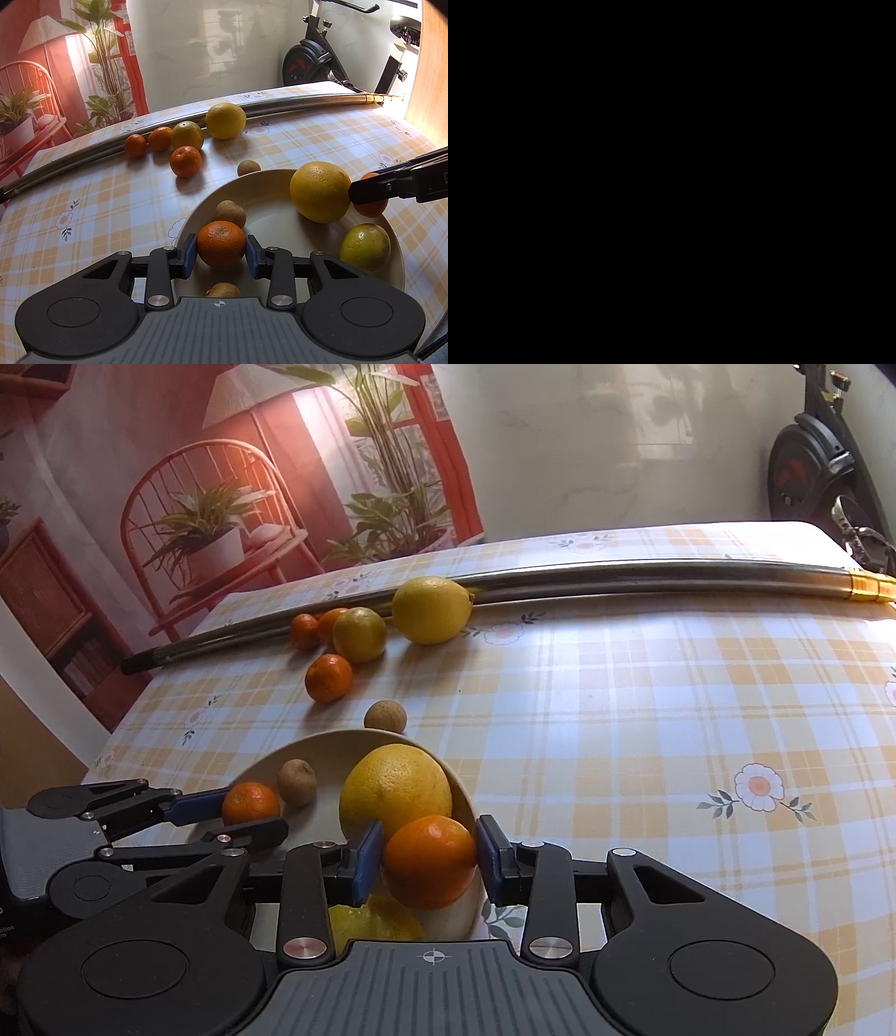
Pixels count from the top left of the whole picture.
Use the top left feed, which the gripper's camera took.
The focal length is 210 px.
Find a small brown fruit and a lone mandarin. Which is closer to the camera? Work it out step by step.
Small brown fruit: pixel (229, 213), depth ≈ 18.0 cm
Lone mandarin: pixel (185, 161), depth ≈ 24.0 cm
Compare the depths: 18.0 < 24.0
Closer to the camera: small brown fruit
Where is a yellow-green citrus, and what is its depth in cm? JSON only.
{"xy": [187, 135], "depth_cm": 26.9}
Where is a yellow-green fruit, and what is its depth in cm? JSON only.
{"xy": [364, 247], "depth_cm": 12.4}
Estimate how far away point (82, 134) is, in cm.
78.8
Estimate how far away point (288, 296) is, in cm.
6.1
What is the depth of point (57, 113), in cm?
62.8
